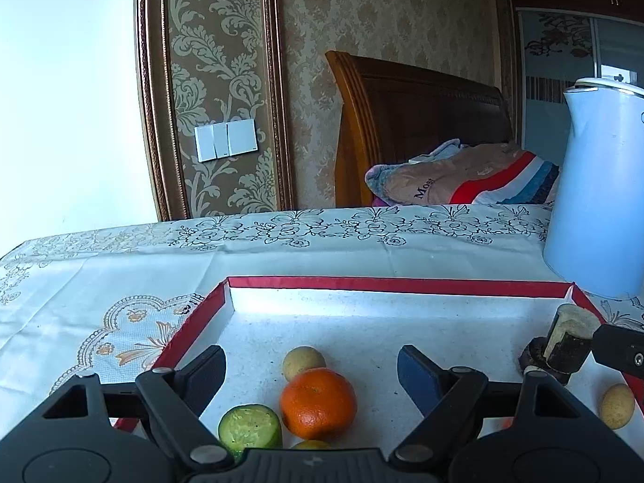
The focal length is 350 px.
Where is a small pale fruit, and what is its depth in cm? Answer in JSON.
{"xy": [304, 357], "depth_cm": 21.9}
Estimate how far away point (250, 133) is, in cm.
87.9
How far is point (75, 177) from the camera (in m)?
0.655
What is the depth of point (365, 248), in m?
0.416
